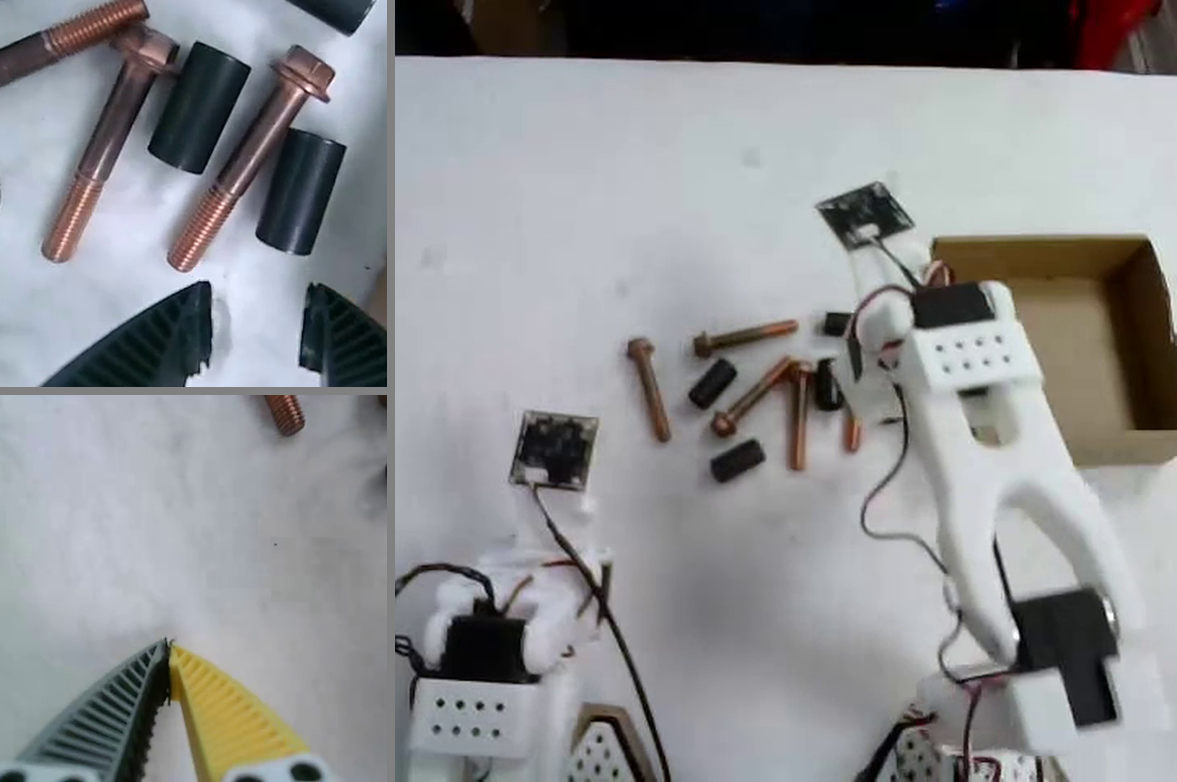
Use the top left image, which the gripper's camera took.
- How long is the sleeves @ <198, 108>, in centimeters? Number only.
= 3
- is the sleeves @ <198, 108> thinner than 3.3 centimetres across
= yep
